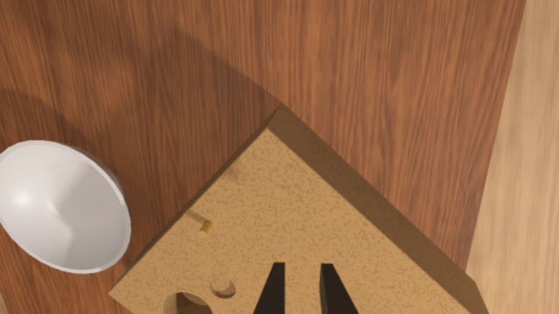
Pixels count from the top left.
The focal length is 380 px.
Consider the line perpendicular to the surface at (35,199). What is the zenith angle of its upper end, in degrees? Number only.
43
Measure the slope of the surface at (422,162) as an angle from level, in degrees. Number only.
0
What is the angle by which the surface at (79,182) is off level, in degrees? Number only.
0
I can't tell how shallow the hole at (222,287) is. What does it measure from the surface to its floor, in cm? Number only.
0.3
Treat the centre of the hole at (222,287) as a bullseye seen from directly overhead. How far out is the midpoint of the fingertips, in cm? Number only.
6.7
